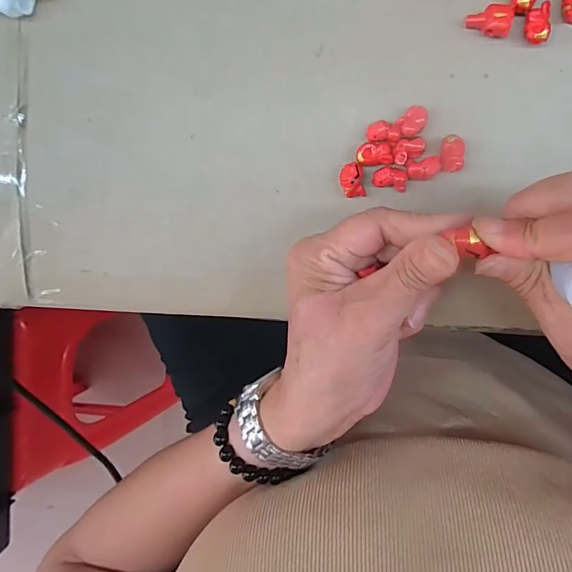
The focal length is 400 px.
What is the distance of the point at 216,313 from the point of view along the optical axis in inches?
10.99

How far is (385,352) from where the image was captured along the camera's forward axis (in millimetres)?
187

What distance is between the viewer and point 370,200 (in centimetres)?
23.8

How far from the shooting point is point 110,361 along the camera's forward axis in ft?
3.806

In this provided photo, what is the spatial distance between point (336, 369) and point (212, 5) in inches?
8.95

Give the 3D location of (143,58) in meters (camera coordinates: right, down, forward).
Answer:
(-0.086, -0.143, 0.248)

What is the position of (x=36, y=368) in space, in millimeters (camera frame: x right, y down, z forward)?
(-340, 107, 652)

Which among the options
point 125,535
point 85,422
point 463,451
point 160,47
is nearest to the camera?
point 463,451

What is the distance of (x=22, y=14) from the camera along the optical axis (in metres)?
0.261

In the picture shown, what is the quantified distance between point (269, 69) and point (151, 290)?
16.1 centimetres

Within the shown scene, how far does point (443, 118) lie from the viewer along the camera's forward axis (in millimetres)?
219

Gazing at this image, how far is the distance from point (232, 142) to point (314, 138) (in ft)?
0.169

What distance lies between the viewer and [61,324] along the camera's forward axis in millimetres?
674

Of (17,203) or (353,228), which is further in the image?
(17,203)

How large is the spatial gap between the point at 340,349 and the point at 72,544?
237 millimetres

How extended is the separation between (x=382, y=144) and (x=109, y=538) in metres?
0.289

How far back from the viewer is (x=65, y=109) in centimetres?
26.7

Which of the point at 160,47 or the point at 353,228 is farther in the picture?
the point at 160,47

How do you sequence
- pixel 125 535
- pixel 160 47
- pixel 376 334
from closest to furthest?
pixel 376 334
pixel 160 47
pixel 125 535

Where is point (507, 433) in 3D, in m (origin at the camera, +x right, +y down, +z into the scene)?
(0.143, 0.092, 0.251)

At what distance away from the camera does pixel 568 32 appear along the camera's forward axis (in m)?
0.192

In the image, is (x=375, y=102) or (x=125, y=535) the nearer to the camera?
(x=375, y=102)

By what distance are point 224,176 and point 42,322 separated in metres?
0.506
